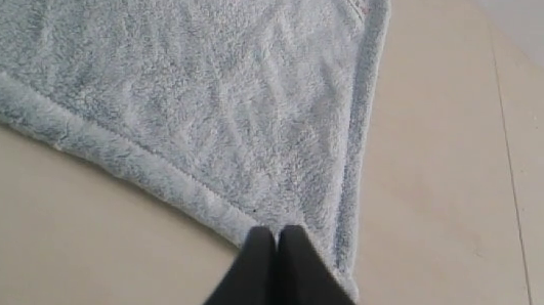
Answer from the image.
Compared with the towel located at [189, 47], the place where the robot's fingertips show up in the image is lower.
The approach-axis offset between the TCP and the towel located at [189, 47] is 21.2 centimetres.
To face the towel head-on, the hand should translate 5.5 centimetres to the left and 0.9 centimetres up.
